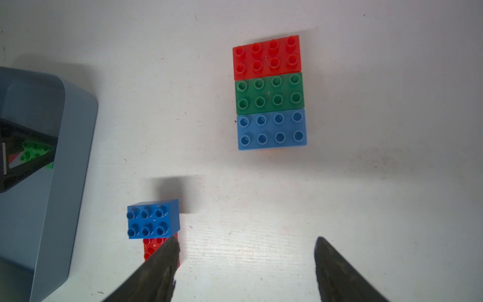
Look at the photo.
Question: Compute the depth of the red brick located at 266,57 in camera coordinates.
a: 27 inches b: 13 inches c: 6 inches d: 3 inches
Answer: c

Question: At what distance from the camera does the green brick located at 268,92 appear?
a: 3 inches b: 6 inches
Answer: b

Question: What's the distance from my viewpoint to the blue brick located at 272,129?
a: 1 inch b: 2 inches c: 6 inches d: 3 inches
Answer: c

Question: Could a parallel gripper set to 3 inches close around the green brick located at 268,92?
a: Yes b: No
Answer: a

